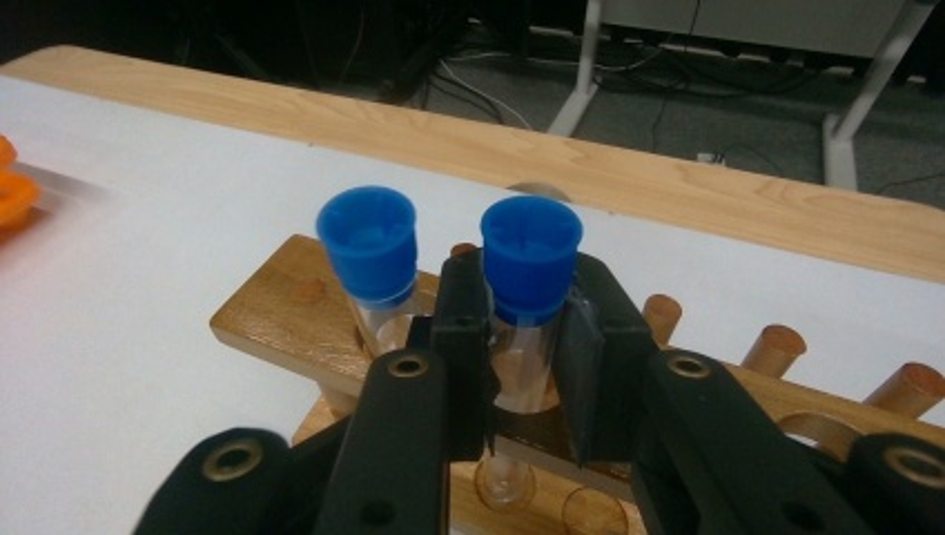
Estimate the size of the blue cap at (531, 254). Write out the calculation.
True size ~ 2.0 cm
Edges: (531, 197), (531, 324)
Size in the image = 324 - 197 = 127 px
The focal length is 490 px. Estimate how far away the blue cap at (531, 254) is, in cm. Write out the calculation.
Depth = focal length * true size / size in the image = 490 * 2.0 / 127 = 7.7 cm
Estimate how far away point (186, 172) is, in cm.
30.8
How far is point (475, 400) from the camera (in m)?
0.077
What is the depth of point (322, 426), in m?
0.172
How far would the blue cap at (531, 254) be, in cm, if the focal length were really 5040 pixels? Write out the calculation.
Depth = focal length * true size / size in the image = 5040 * 2.0 / 127 = 79.4 cm
